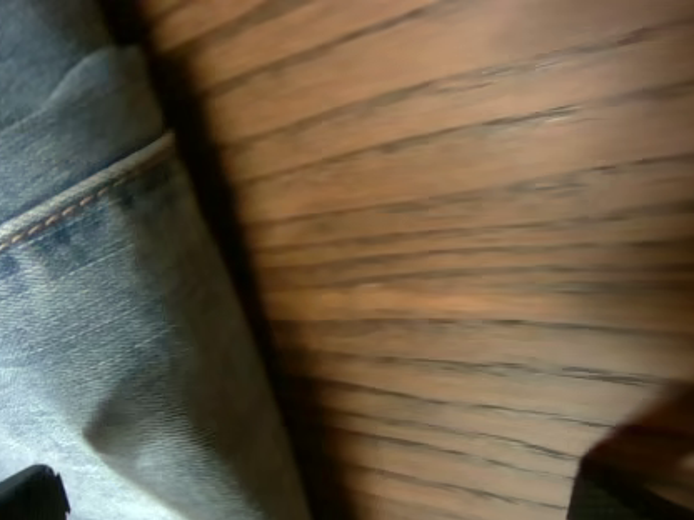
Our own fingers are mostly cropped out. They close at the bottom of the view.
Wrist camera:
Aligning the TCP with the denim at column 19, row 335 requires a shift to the left.
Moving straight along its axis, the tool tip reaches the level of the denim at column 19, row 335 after 1.6 cm.
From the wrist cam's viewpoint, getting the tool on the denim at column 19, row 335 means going up.
